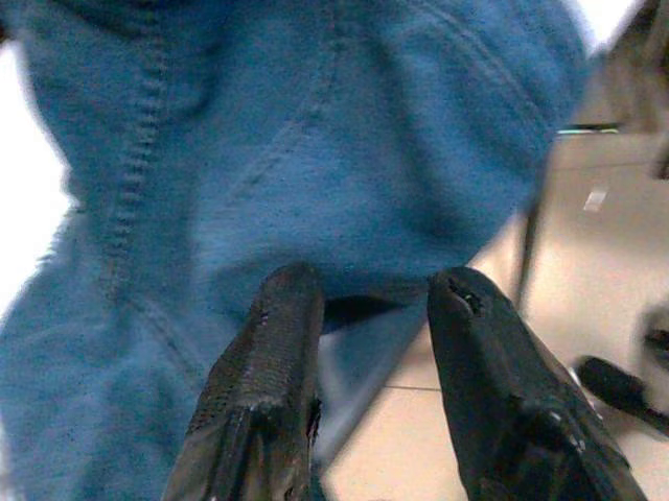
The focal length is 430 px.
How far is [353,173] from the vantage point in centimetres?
10.6

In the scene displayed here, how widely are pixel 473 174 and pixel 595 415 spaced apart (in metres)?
0.057

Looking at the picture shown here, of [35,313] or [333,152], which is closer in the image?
[333,152]

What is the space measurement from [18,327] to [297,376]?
0.700 ft

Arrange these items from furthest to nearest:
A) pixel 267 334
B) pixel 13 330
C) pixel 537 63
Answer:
1. pixel 13 330
2. pixel 537 63
3. pixel 267 334

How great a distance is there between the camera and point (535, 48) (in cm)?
9.5

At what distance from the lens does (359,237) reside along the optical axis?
0.339 ft

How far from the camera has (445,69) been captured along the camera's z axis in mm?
93

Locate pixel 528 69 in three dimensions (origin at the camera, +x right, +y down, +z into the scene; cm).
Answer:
(4.3, -4.1, 9.4)

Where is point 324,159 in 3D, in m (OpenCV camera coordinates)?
(-0.004, -0.024, 0.108)

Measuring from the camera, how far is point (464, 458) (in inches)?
2.81

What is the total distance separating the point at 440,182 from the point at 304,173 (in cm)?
3.4

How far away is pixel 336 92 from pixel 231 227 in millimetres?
44

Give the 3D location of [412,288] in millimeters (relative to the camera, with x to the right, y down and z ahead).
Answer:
(19, 9, 110)

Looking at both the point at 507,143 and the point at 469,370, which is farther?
the point at 507,143

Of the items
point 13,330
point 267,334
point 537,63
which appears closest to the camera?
point 267,334

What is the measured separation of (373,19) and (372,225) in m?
0.048

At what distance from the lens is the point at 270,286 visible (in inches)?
3.30

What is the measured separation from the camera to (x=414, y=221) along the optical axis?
0.105 m

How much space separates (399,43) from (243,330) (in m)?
0.071

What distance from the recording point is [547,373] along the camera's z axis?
6.3cm

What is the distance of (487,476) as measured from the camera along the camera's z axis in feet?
0.211

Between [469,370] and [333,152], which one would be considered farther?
[333,152]
